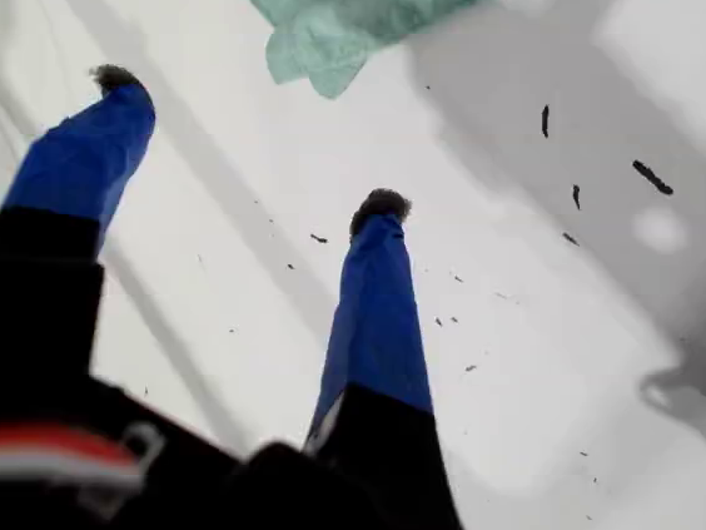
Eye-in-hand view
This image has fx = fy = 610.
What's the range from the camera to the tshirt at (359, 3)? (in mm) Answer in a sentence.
The depth of the tshirt at (359, 3) is 228 millimetres.
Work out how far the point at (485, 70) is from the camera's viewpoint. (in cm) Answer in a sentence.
The point at (485, 70) appears at a camera distance of 20.8 centimetres.
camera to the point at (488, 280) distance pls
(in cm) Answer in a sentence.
The range from the camera to the point at (488, 280) is 24.0 centimetres.
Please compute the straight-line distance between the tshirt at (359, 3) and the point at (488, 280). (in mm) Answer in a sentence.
The estimated distance from the point at (488, 280) to the tshirt at (359, 3) is 116 millimetres.
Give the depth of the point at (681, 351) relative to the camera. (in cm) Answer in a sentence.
From the lens, the point at (681, 351) is about 20.7 centimetres away.
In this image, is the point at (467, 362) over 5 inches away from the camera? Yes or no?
Yes
